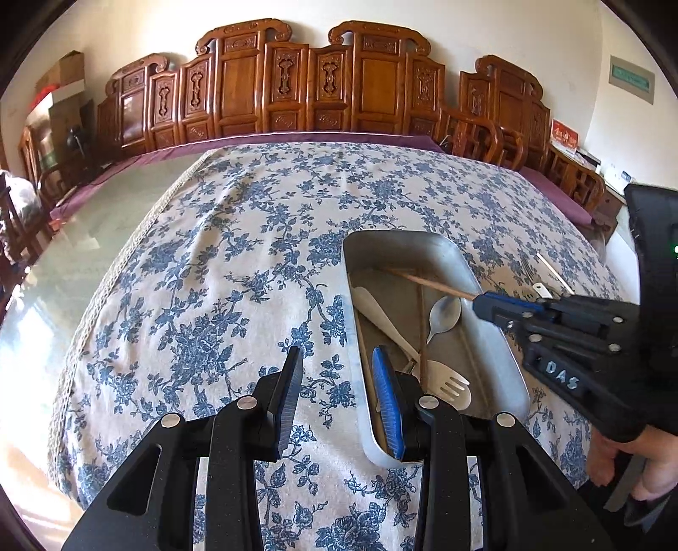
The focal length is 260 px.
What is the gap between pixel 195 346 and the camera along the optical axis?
0.215m

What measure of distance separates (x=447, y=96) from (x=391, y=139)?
1.574ft

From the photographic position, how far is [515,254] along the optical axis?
343 millimetres

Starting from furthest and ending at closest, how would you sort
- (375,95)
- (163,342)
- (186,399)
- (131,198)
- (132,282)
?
(375,95)
(131,198)
(132,282)
(163,342)
(186,399)

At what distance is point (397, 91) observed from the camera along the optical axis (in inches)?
39.79

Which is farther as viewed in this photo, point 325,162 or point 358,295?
point 325,162

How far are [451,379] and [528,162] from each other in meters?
1.708

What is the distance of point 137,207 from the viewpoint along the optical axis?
0.391m

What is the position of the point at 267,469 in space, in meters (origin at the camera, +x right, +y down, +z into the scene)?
(-0.052, 0.132, 0.151)

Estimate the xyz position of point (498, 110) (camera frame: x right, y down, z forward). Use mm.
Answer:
(917, -1018, 1018)

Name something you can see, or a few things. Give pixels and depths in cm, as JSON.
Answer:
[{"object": "brown wooden chopstick", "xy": [436, 286], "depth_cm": 24.8}, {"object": "white slotted spatula", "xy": [451, 389], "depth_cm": 17.9}, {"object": "metal spoon", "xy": [445, 314], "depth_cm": 23.8}, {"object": "metal tray", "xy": [490, 339], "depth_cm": 19.4}]

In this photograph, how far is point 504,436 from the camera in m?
0.055

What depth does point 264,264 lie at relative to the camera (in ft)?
0.957

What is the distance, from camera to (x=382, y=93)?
1.021 metres

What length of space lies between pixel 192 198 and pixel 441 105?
129.4cm

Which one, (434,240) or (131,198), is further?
(131,198)

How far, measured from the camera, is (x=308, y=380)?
203 mm

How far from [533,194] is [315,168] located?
24.00 inches
